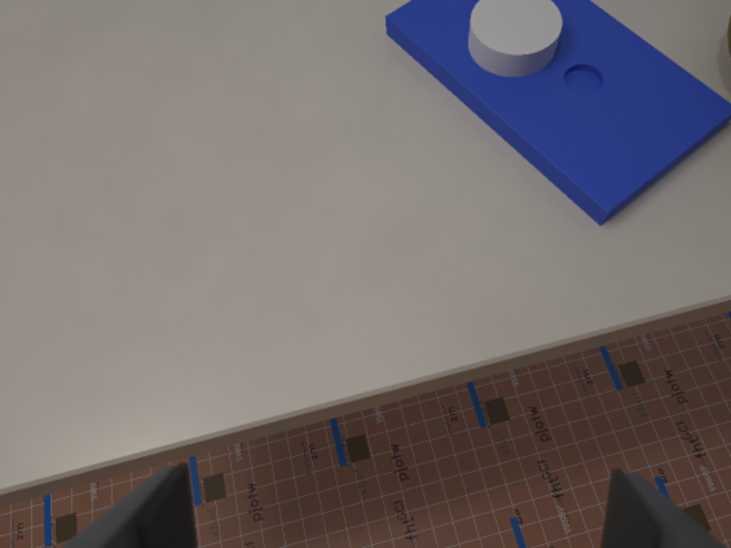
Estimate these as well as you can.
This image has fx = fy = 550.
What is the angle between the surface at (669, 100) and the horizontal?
0 deg.
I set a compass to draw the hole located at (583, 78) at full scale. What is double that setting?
0.8 inches.
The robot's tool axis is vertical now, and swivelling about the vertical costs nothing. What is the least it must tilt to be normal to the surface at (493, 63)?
90 deg.
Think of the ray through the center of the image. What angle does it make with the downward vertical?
26 deg.
